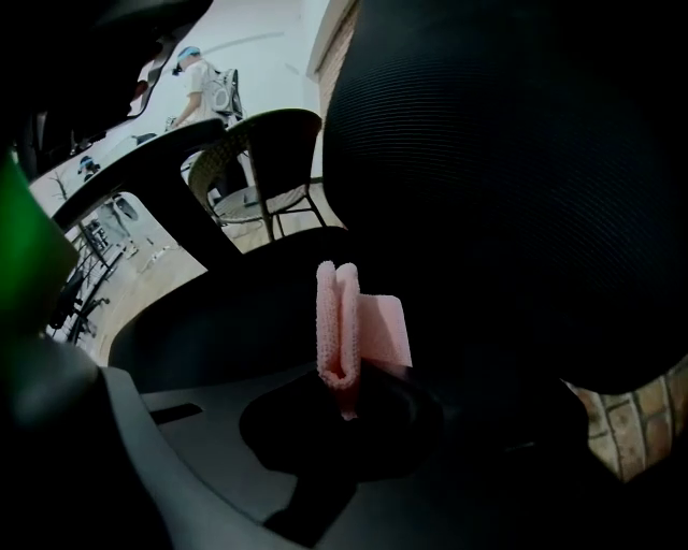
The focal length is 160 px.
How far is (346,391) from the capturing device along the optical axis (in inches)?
3.19

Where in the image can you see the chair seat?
(214,322)

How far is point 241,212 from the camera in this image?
1.770 feet

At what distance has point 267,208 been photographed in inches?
18.99

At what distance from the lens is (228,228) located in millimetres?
1275

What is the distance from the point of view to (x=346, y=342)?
0.307 feet

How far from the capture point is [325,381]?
81mm

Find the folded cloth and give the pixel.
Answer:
(350, 322)

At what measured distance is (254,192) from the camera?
65.7 centimetres
